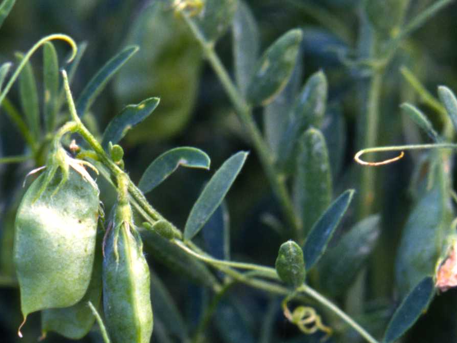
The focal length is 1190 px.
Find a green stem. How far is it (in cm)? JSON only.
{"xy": [250, 128], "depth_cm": 12.2}
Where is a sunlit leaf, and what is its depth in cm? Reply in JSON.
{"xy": [311, 178], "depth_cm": 11.7}
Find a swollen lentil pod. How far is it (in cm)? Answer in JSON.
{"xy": [126, 287], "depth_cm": 9.6}
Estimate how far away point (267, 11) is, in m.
0.159
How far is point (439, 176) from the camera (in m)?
0.116
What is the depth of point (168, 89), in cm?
14.3
